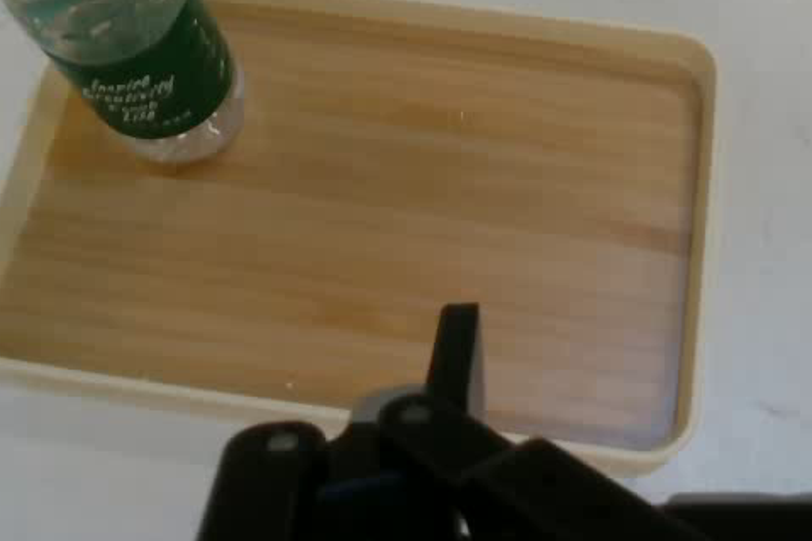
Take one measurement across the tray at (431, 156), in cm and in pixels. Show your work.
True size ≈ 30.4 cm
Edge pixels: (15, 167), (703, 261)
Size in the image = √((703 − 15)² + (261 − 167)²) = 694 px
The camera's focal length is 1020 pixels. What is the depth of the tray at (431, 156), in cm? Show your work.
Depth = focal length × true size ÷ size in the image = 1020 × 30.4 ÷ 694 = 44.7 cm
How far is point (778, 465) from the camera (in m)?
0.41
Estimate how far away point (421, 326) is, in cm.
43.1
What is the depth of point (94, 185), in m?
0.46
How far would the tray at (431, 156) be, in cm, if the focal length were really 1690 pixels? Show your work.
Depth = focal length × true size ÷ size in the image = 1690 × 30.4 ÷ 694 = 74.0 cm
